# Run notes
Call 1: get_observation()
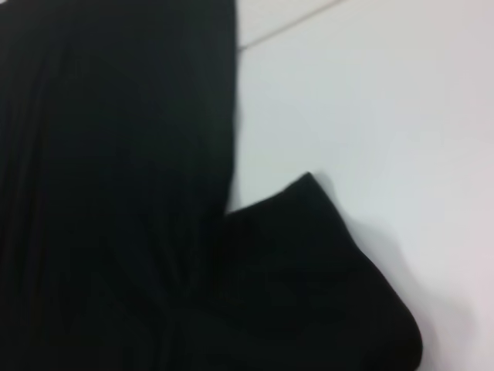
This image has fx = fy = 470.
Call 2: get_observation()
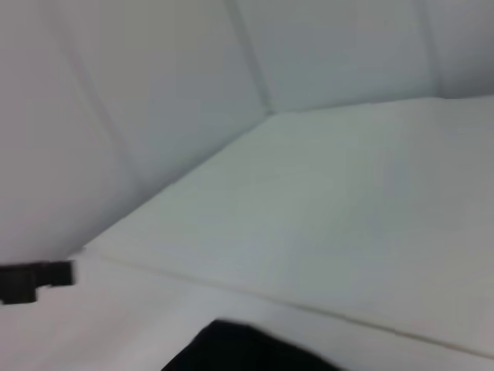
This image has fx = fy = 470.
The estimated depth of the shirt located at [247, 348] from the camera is 43.9 cm.
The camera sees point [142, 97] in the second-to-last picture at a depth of 39.8 cm.
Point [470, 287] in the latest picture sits 42.6 cm from the camera.
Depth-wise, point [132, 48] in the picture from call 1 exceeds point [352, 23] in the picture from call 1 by 11.4 cm.
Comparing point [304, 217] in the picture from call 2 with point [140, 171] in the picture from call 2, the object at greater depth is point [140, 171] in the picture from call 2.
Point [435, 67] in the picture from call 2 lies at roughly 87.2 cm from the camera.
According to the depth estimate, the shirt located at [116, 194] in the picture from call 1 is 36.2 cm from the camera.
